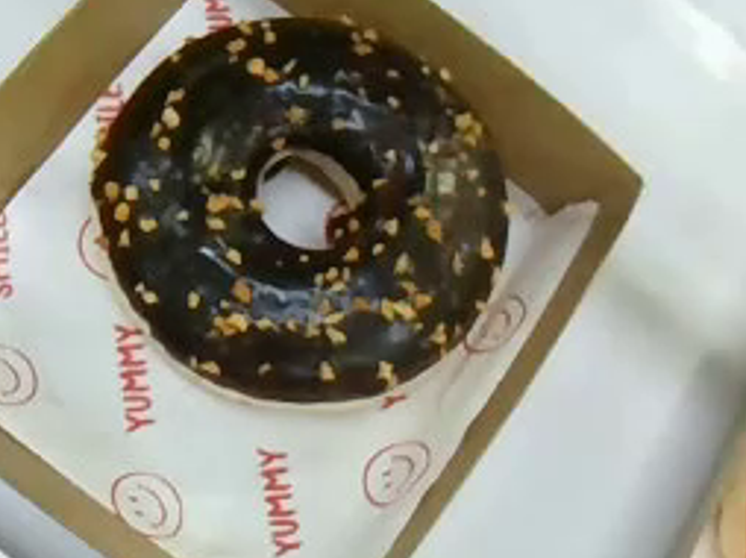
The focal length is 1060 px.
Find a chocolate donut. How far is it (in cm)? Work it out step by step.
Location: (274, 321)
Opposite edges: (114, 274), (490, 148)
Span in the image = √((490 - 114)² + (274 - 148)²) = 397 px
Actual span ≈ 8.8 cm
Distance = focal length × actual span / span in the image = 1060 × 8.8 / 397 = 23.5 cm
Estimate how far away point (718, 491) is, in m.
0.244
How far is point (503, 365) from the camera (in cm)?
24.2
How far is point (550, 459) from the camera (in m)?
0.259
